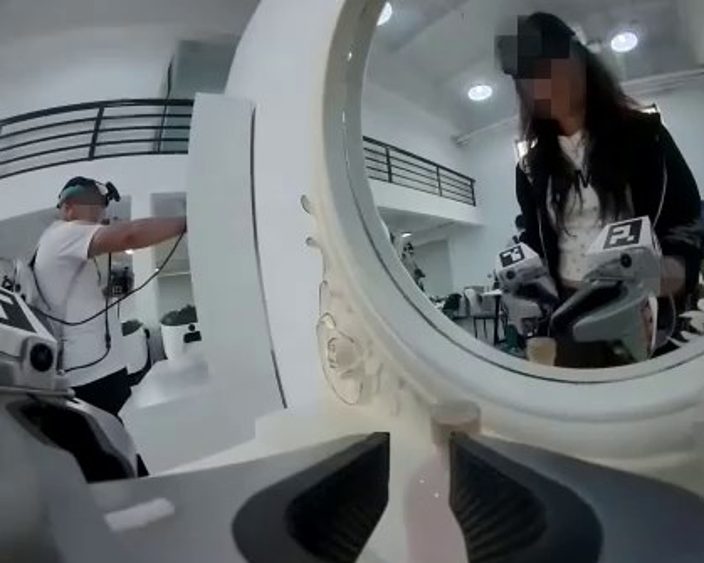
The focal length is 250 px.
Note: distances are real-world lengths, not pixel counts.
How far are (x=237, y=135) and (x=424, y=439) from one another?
120.2cm

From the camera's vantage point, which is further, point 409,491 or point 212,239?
point 212,239

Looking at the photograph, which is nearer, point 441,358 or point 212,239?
point 441,358

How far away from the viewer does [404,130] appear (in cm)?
431.5

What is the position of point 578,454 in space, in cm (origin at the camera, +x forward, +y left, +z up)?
(8.9, -12.7, -10.2)

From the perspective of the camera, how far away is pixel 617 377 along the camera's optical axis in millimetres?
99

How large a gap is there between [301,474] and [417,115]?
18.423ft

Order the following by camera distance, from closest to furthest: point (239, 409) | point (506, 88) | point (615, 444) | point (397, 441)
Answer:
point (615, 444)
point (397, 441)
point (239, 409)
point (506, 88)

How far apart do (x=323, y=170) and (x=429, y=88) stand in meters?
5.254

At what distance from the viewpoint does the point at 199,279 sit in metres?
0.889

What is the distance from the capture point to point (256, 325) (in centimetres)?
96.6

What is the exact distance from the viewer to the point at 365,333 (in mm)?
289

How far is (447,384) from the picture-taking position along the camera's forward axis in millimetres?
176

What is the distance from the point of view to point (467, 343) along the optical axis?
206mm

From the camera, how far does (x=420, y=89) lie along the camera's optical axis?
401.2 cm

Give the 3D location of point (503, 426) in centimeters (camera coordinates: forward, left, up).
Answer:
(13.5, -9.9, -9.9)

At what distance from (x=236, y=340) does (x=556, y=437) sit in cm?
100.0
